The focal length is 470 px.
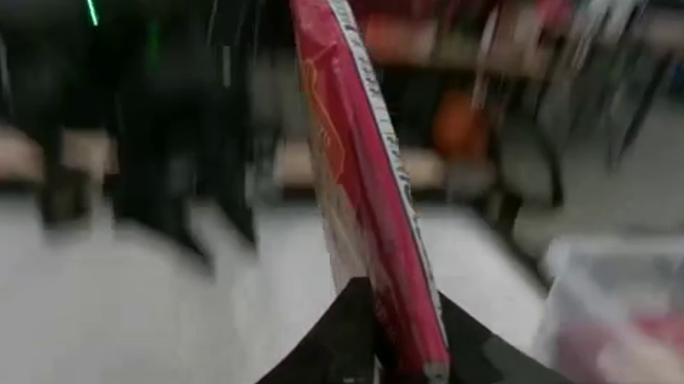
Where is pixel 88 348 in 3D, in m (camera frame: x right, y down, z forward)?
(-0.194, 0.120, 0.342)

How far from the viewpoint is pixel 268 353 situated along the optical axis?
374 millimetres

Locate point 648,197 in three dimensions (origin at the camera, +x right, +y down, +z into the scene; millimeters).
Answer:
(1945, 39, 2964)

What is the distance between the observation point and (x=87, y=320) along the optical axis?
1.200 ft

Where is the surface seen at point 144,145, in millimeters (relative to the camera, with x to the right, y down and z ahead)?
(-124, -29, 290)

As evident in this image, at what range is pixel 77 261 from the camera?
42.5 centimetres

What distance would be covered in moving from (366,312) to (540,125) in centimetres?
380.1

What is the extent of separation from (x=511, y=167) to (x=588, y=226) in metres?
0.660

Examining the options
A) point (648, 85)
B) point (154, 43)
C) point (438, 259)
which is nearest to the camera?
point (154, 43)

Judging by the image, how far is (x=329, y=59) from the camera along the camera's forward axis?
90mm

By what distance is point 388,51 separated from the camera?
2785mm

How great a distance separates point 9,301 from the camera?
367 millimetres

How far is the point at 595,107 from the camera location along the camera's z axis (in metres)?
3.436

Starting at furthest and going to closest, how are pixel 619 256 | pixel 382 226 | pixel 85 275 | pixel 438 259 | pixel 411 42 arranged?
pixel 411 42 > pixel 438 259 > pixel 85 275 > pixel 619 256 > pixel 382 226

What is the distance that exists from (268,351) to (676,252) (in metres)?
0.326

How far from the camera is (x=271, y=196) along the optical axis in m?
0.587

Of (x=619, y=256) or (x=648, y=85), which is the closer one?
(x=619, y=256)

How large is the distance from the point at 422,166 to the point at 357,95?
0.678m

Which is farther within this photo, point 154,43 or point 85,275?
point 85,275

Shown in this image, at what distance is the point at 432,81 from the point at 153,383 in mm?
2849

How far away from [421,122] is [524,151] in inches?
35.22

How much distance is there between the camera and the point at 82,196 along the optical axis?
0.301 metres

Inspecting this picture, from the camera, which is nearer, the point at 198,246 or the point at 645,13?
the point at 198,246
